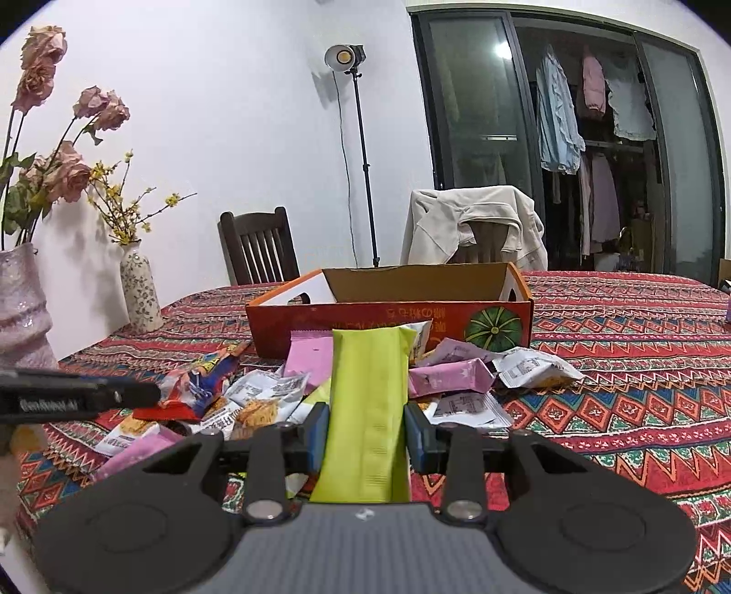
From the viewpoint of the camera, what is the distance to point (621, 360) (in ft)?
0.97

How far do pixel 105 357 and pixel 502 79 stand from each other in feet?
7.87

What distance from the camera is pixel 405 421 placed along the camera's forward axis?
0.13 m

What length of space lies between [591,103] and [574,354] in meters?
2.67

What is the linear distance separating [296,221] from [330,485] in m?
1.47

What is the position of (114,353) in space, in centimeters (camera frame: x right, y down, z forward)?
(-45.4, 4.3, 48.8)

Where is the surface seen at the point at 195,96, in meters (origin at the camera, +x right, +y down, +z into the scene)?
(-0.547, -0.746, 0.793)

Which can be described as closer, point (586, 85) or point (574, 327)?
point (574, 327)

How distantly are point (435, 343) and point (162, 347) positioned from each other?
444 mm

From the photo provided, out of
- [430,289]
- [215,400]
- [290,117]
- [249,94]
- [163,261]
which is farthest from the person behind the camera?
[290,117]

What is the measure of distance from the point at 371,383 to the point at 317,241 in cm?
157.4

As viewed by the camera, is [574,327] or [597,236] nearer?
[574,327]

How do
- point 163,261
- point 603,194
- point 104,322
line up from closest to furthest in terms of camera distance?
1. point 104,322
2. point 163,261
3. point 603,194

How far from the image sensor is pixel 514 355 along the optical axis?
29.9 centimetres

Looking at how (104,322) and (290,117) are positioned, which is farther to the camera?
(290,117)

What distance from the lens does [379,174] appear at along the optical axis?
1.84 metres

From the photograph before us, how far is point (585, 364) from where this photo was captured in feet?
0.98

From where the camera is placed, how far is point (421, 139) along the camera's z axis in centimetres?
178.2

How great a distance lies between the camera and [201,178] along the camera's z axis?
0.89 m

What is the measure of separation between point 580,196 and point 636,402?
3192mm

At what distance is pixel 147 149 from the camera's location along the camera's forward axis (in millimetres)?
669

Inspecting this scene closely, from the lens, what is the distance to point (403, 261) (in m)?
1.38

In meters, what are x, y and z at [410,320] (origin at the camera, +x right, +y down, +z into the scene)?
(0.043, -0.010, 0.335)
